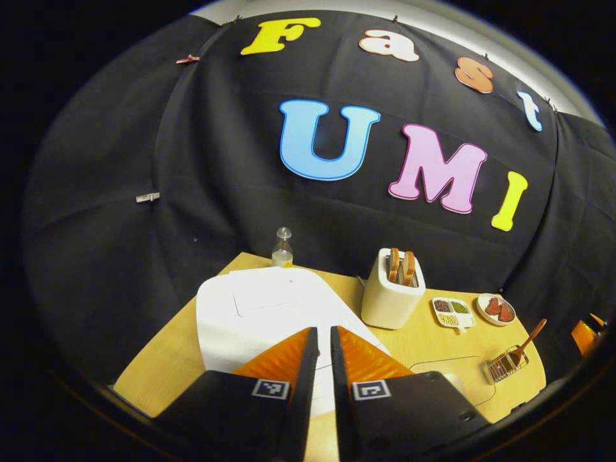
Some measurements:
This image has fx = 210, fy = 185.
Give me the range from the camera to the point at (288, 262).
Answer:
59.4 cm
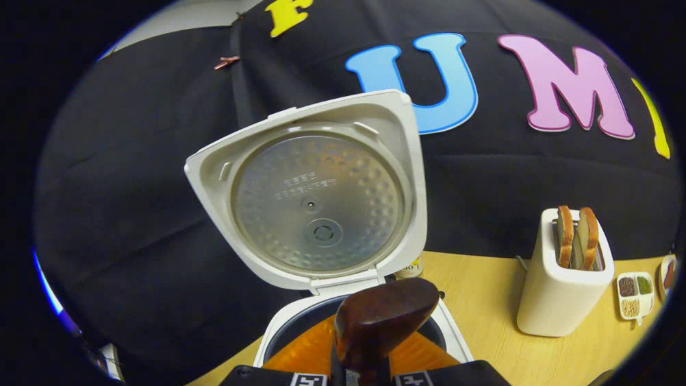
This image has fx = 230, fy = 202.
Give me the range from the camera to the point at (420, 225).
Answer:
22.5 cm
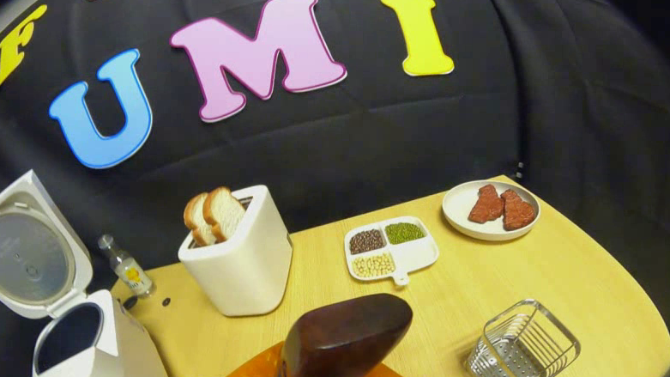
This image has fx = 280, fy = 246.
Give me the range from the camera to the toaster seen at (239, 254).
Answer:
35.1 cm
